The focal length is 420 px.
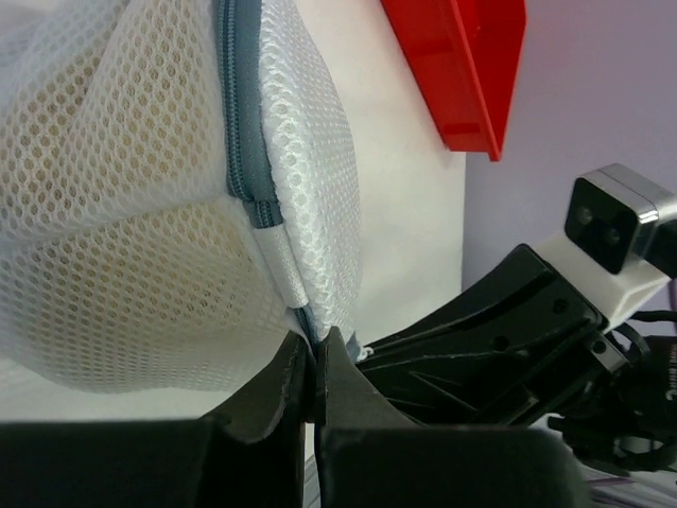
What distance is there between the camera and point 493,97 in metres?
0.64

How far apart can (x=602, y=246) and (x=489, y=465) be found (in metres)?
0.20

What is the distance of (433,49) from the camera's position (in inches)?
17.58

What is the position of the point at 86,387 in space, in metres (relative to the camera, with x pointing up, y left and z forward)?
(-0.051, 0.095, 0.156)

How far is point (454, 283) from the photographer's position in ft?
2.40

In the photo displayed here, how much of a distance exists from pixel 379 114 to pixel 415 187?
0.13 meters

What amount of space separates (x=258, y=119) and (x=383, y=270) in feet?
1.30

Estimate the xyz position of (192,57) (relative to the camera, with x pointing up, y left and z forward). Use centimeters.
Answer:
(5.1, 3.8, 10.8)

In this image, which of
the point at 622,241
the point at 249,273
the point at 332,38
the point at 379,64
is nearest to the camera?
the point at 249,273

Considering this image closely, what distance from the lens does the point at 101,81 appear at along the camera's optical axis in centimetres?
11.2

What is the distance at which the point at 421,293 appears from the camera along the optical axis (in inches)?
23.61

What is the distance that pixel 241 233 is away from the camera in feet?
0.41

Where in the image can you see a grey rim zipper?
[239,126]

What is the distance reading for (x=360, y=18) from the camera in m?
0.40

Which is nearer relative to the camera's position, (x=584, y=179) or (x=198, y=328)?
(x=198, y=328)

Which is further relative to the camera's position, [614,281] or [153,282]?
[614,281]

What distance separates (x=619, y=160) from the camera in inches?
25.20

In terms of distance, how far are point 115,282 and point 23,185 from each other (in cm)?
3.7
